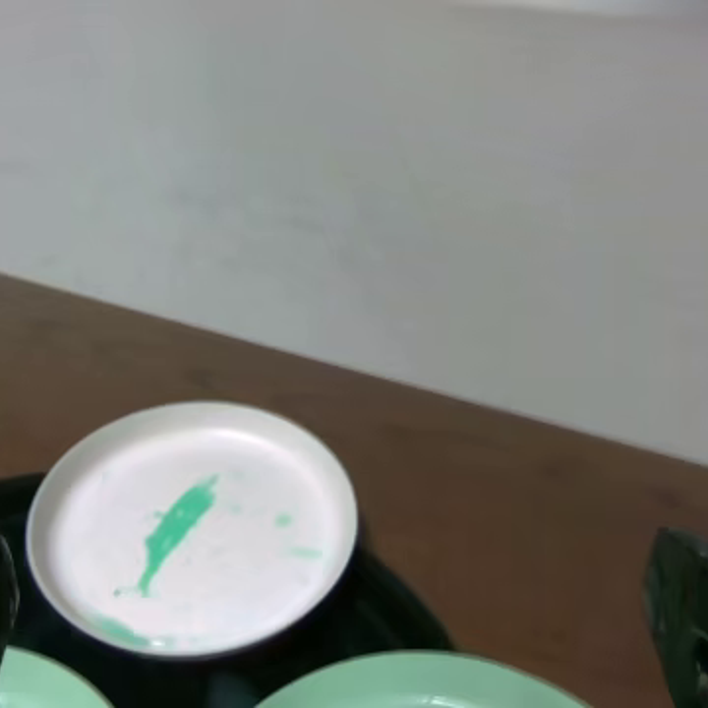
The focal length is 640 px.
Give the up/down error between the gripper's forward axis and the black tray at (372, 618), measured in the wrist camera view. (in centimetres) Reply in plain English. You need 20.0 centimeters down.
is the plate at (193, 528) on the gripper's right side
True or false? False.
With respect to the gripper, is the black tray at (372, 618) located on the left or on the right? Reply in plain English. Right!
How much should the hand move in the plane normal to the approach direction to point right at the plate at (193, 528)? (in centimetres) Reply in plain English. It's 7.3 centimeters left and 17.7 centimeters down.
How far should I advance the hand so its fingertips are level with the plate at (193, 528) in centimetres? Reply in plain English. 22.3 centimeters along the approach axis.
